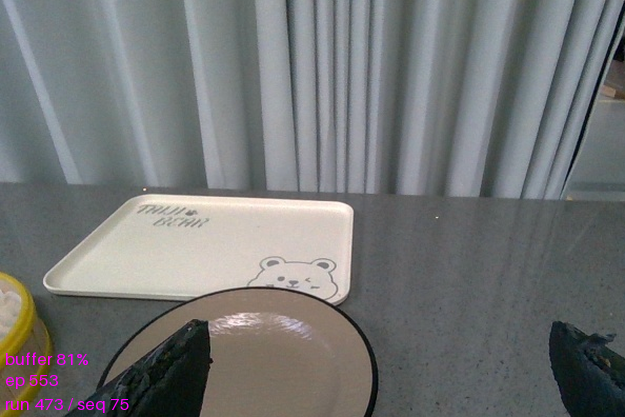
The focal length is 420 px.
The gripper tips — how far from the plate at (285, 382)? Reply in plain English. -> Roughly 29.5 centimeters.
